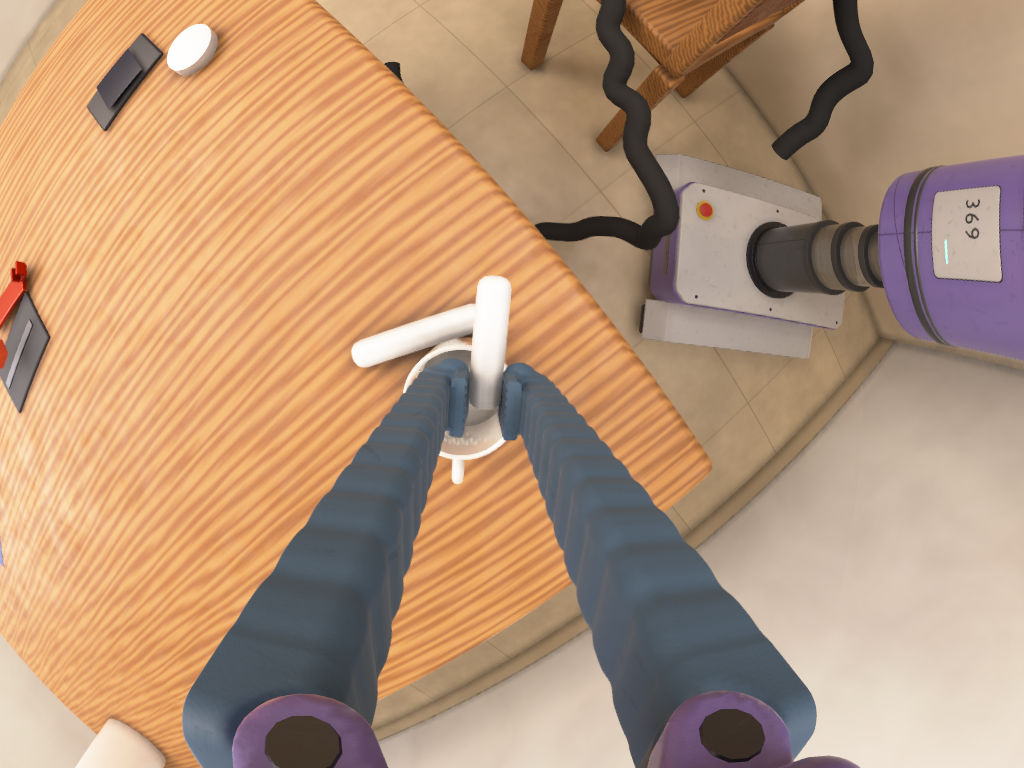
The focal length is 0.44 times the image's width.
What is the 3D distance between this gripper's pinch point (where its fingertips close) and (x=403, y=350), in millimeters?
153

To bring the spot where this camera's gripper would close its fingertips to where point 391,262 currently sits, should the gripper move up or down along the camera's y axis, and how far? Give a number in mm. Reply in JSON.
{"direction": "up", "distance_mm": 131}

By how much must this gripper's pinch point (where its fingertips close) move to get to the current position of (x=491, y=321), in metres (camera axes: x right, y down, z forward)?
(0.006, -0.049, -0.019)

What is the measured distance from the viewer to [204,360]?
0.427 m

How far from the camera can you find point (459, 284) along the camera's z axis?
0.435 meters

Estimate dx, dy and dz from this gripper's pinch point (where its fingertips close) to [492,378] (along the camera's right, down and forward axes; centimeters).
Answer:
(0.6, -1.3, -1.1)

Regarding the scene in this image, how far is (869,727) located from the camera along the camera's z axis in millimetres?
483

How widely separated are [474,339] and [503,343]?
0.063 ft

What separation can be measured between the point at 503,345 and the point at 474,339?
1.9 centimetres

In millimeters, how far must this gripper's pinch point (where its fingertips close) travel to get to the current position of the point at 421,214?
224

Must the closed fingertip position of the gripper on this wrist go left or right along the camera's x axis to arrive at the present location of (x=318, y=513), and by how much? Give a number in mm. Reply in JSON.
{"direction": "left", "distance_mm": 28}

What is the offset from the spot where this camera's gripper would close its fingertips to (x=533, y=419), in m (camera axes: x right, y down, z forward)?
(0.030, 0.009, -0.079)

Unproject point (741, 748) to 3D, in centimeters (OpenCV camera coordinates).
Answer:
(2.8, 4.5, 3.7)

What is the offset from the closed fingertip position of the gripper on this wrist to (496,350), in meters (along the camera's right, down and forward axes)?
(0.009, -0.031, -0.014)

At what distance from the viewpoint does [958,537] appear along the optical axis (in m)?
0.614

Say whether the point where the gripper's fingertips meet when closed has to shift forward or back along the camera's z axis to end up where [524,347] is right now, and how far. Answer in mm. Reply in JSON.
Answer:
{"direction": "forward", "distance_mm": 151}

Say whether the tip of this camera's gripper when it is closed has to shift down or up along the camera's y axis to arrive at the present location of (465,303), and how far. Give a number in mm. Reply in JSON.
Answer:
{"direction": "up", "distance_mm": 89}

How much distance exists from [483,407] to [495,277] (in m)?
0.086

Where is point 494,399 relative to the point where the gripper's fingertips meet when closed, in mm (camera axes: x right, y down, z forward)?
(7, 1, -7)

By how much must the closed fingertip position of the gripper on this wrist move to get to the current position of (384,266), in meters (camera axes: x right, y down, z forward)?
(-0.109, -0.127, 0.123)
